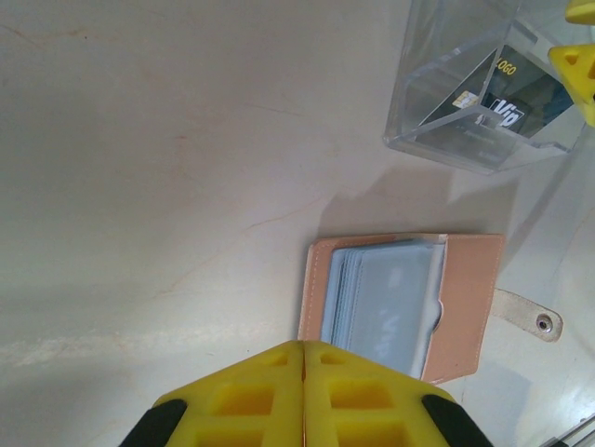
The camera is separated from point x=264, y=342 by 17 cm.
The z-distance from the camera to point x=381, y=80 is 18 cm.
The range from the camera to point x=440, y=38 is 19 cm.
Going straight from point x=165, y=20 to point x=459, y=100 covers 13 cm.
